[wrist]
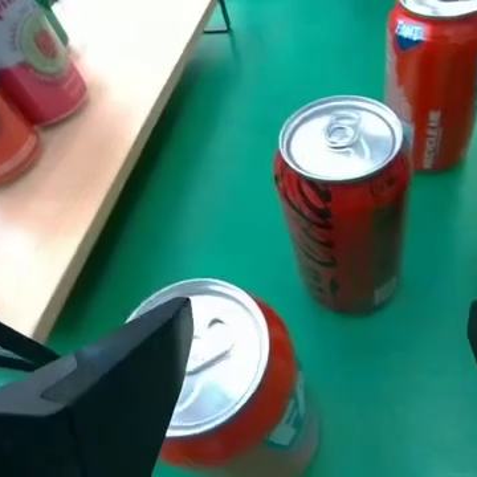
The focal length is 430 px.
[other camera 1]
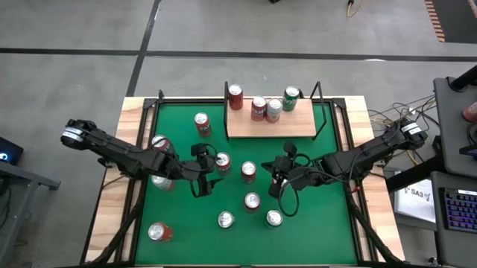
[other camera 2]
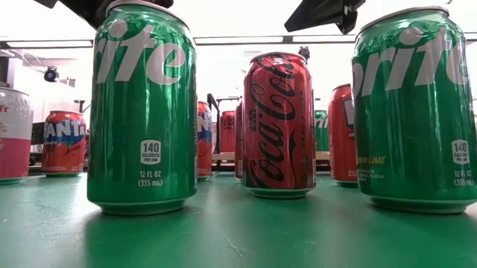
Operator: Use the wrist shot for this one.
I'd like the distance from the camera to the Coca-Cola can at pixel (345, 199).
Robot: 17.9 cm
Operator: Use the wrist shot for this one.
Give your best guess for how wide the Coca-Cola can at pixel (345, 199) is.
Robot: 5.6 cm
